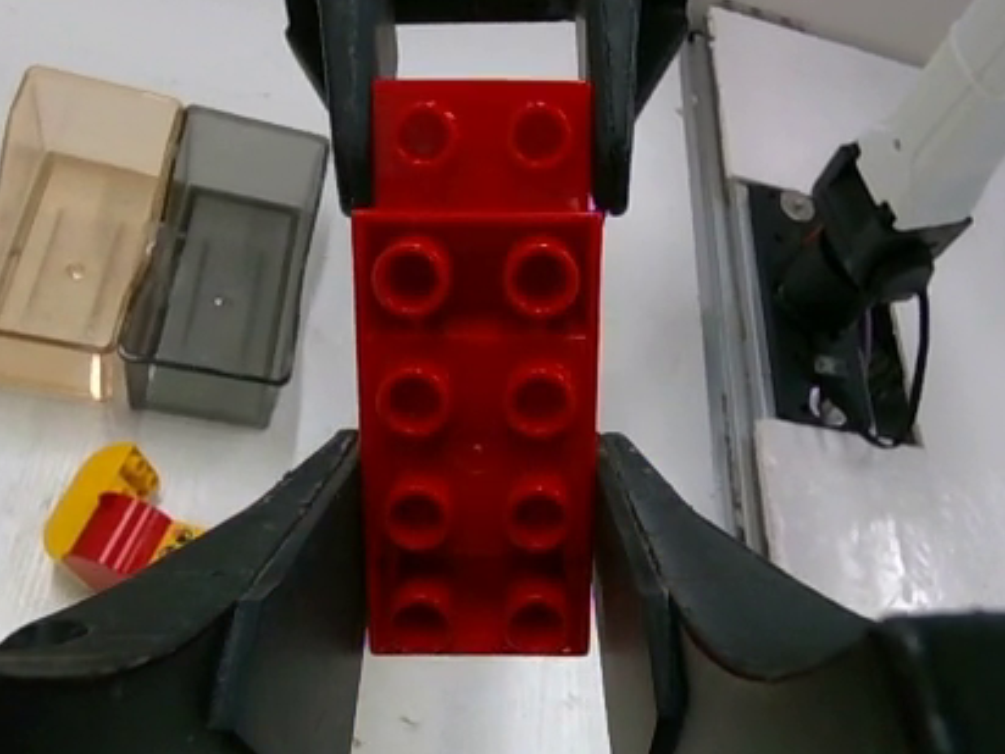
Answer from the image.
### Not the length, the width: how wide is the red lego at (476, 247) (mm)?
31 millimetres.

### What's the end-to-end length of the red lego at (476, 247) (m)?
0.078 metres.

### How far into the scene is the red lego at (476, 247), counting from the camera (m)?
0.123 metres.

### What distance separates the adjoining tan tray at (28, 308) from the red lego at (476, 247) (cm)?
45.3 centimetres.

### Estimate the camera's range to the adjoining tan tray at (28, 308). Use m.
0.499 metres.

